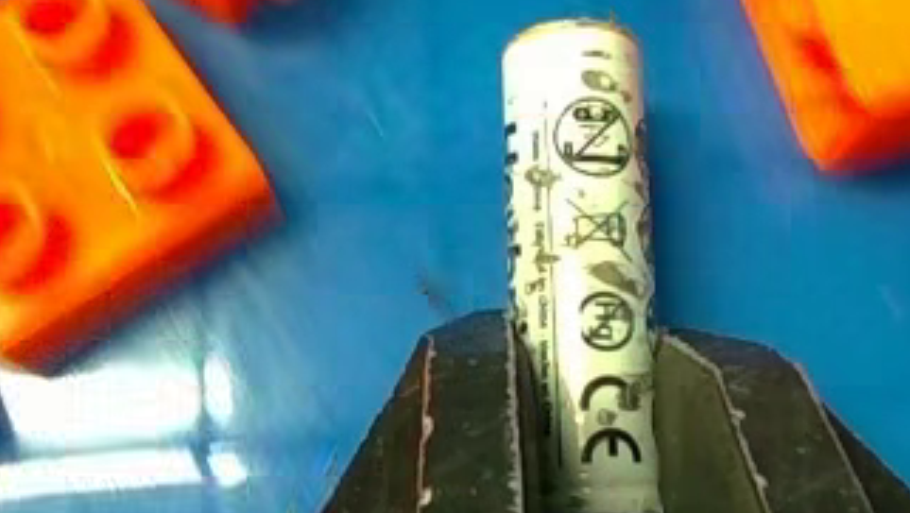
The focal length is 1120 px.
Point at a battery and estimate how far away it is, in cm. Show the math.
Pixel: (571, 72)
Opposite edges: (508, 274), (653, 269)
Apparent size = sqrt((653 - 508)^2 + (274 - 269)^2) = 145 px
Physical size ≈ 1.5 cm
Distance = focal length * physical size / apparent size = 1120 * 1.5 / 145 = 11.6 cm
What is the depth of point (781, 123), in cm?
12.0
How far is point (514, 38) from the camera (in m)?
0.122
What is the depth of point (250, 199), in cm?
10.9
